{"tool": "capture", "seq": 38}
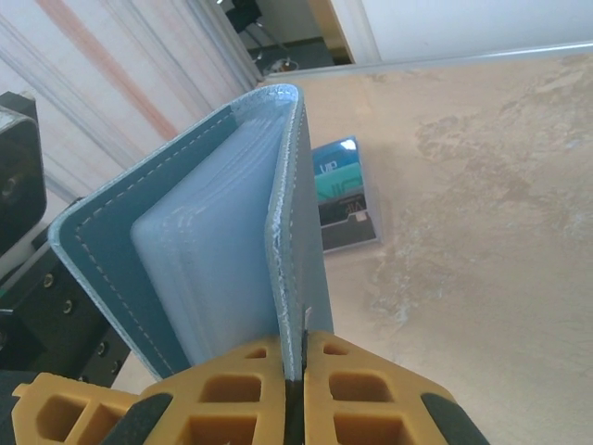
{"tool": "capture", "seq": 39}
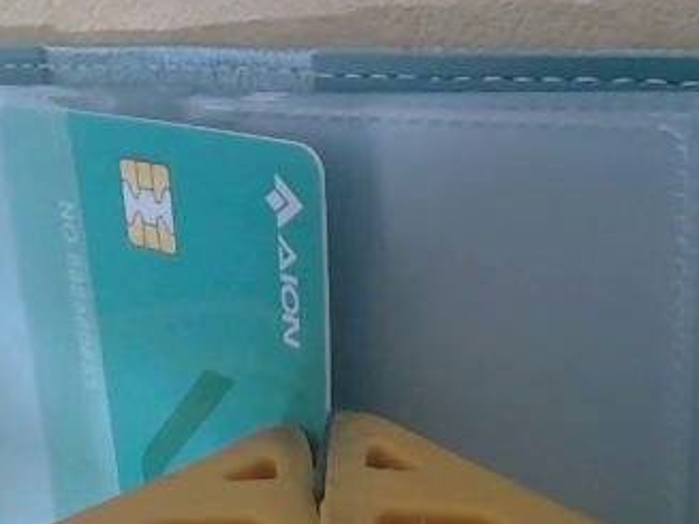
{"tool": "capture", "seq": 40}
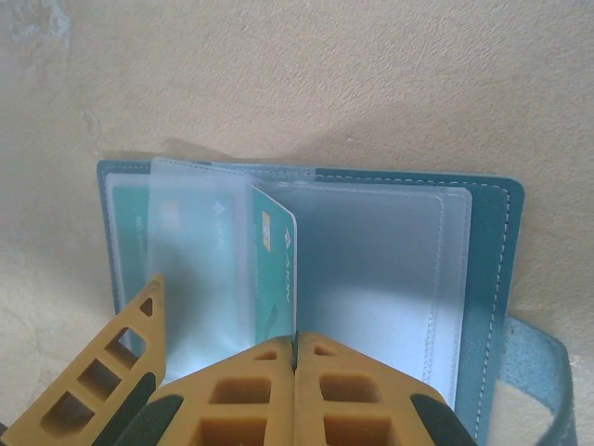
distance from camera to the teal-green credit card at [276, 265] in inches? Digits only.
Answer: 4.8
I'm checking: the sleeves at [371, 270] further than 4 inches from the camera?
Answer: yes
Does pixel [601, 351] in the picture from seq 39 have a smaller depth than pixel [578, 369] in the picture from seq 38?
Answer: yes
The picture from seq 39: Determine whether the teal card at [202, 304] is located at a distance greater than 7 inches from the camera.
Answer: no
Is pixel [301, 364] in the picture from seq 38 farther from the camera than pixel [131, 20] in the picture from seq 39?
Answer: no
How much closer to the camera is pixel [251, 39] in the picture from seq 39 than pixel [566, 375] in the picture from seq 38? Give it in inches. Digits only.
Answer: 6.8
